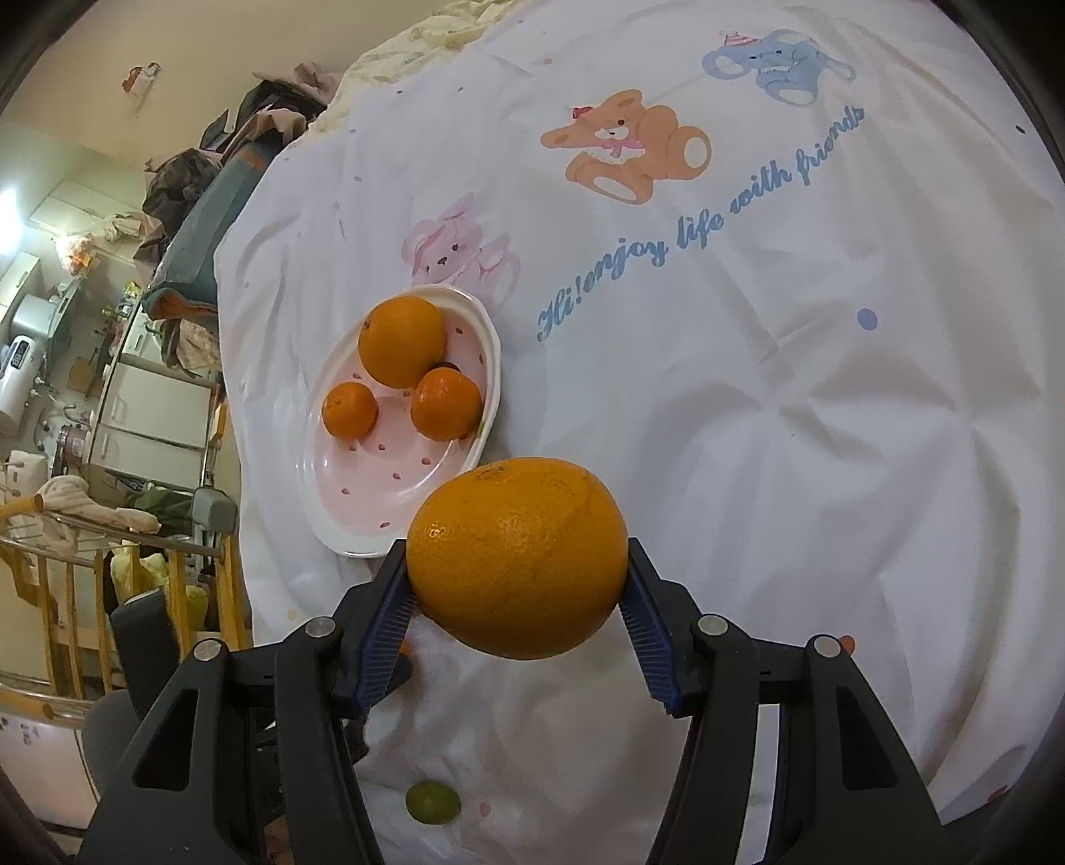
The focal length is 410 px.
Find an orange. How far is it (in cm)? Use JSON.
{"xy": [519, 547], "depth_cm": 9.5}
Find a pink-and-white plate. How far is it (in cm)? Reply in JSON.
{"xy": [364, 491], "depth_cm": 28.6}
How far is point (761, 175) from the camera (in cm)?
16.5
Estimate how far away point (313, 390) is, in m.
0.319
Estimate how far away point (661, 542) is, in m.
0.162
